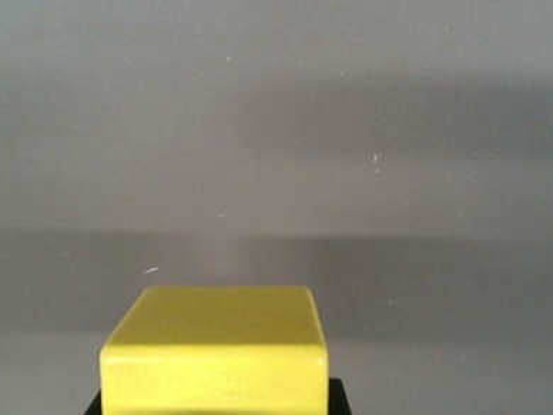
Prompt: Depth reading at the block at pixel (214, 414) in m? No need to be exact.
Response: Looks like 0.13 metres.

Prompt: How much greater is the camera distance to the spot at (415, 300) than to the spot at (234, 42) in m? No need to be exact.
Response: About 0.04 metres further away.

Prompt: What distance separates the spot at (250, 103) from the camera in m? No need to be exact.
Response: That's 0.23 metres.

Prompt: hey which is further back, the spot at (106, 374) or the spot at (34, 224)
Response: The spot at (34, 224) is deeper.

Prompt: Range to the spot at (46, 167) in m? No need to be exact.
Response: I'd estimate 0.24 metres.

